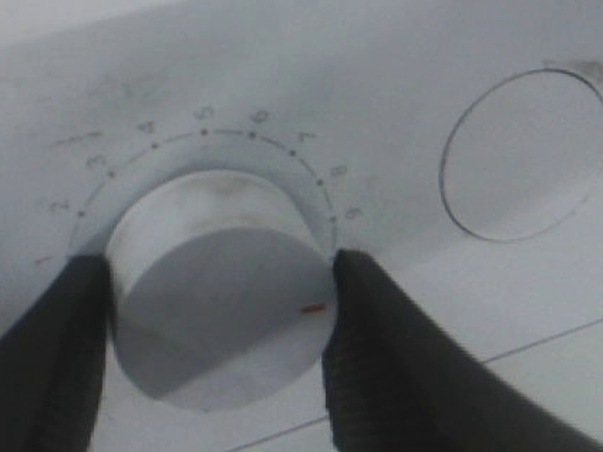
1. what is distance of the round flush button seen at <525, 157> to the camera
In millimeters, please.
~133 mm.
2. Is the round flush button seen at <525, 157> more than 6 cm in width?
Nope.
